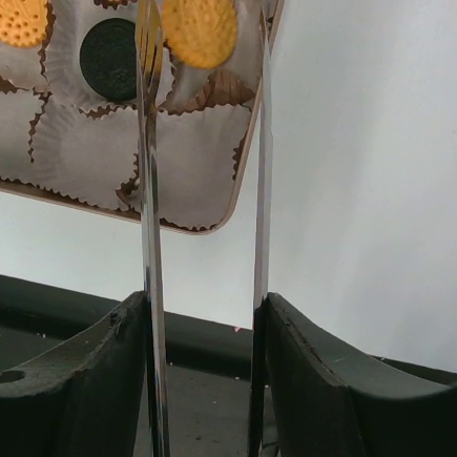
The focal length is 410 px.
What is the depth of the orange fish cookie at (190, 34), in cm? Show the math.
Physical span ≈ 4.0 cm
Endpoints: (165, 34), (236, 34)
Apparent span = 236 - 165 = 71 px
Depth = focal length × physical span / apparent span = 410 × 4.0 / 71 = 23.1 cm
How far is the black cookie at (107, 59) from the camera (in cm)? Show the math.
Physical span ≈ 3.3 cm
Endpoints: (80, 59), (134, 59)
Apparent span = 134 - 80 = 54 px
Depth = focal length × physical span / apparent span = 410 × 3.3 / 54 = 25.1 cm
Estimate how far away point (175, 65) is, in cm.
23.4
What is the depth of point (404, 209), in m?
0.273
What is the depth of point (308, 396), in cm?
8.4
